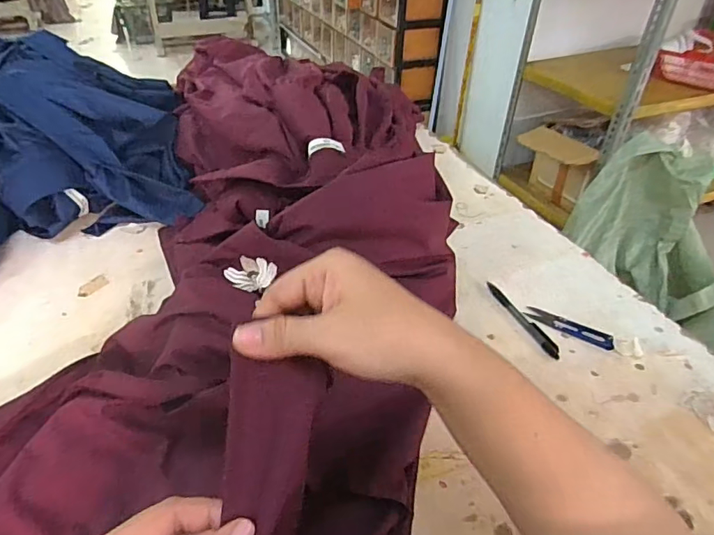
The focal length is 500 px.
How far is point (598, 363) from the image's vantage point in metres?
0.570

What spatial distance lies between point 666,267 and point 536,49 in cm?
121.1

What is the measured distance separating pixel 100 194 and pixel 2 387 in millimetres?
330

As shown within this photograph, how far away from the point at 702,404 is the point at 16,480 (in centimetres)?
65.4

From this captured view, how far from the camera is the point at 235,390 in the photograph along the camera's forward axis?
0.261 m

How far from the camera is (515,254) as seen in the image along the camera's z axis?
735 mm

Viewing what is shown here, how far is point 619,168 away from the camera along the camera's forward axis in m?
0.935

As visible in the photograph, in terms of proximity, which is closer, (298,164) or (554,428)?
(554,428)

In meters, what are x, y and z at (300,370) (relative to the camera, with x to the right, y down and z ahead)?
(-0.030, 0.055, 0.269)

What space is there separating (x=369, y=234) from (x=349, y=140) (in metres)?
0.197

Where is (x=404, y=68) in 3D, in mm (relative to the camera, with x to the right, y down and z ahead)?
(217, -905, 2242)

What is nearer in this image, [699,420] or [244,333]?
[244,333]

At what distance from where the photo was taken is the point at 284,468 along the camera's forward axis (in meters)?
0.260

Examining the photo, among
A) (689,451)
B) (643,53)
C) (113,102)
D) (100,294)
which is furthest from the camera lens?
(643,53)

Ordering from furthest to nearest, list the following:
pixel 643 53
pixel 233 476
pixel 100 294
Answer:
pixel 643 53 > pixel 100 294 > pixel 233 476

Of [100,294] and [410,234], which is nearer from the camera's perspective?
[410,234]

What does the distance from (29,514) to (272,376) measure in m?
0.309

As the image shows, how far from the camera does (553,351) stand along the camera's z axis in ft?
1.896

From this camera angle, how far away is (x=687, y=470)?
472 mm

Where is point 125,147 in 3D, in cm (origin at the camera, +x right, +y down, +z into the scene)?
(-37.5, -19.4, 79.4)

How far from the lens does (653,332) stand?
0.610 meters

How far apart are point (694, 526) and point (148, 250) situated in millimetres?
704

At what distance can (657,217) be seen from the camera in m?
0.973
